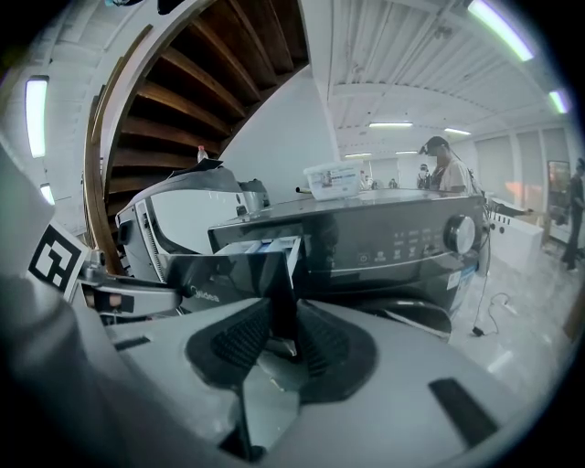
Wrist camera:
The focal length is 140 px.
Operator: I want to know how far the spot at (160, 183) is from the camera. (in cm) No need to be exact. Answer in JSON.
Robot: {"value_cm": 42}
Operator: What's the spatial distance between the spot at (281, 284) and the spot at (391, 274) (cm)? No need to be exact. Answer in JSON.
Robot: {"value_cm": 19}
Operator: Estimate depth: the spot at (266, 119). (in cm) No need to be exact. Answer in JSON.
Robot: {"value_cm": 134}
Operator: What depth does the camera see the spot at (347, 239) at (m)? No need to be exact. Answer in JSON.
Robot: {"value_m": 0.19}
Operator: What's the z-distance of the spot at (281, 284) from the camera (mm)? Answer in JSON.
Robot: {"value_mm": 107}
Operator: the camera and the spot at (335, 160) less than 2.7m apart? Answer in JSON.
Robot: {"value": true}
